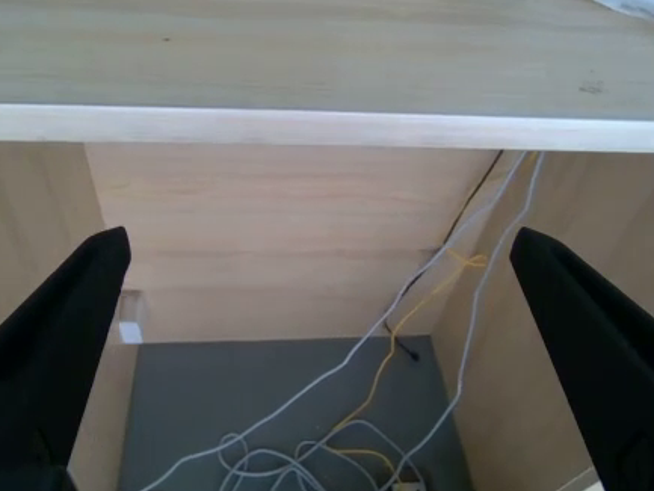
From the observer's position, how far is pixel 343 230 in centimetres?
97.1

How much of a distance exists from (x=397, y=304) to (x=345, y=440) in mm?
324

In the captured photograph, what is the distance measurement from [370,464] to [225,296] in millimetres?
473

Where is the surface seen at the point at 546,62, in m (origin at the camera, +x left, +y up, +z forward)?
(-0.123, 0.103, 0.295)

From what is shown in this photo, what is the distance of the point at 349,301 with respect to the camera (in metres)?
1.136

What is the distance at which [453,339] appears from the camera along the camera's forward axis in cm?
114.1

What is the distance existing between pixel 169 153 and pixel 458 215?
0.547m

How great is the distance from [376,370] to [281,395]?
9.24 inches

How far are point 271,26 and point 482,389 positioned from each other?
0.924m

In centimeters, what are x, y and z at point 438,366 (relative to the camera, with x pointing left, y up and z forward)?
(-26.4, -29.3, 121.4)

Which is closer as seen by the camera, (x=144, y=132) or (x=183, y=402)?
(x=144, y=132)

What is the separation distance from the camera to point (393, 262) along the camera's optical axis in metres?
1.059

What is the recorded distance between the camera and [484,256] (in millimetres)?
1011

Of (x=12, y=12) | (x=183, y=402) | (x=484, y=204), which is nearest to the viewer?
(x=12, y=12)

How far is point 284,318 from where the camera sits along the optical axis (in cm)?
115.2

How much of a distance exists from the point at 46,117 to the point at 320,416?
3.230 ft

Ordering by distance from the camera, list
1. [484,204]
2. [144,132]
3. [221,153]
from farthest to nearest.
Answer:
[484,204]
[221,153]
[144,132]

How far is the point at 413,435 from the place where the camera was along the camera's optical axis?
110.2 centimetres

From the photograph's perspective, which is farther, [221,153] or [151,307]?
[151,307]

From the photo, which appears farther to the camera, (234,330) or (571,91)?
(234,330)

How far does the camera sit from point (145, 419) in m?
1.024

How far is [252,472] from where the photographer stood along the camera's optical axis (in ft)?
3.288

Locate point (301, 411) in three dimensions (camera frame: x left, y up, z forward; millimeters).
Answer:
(61, -371, 1092)
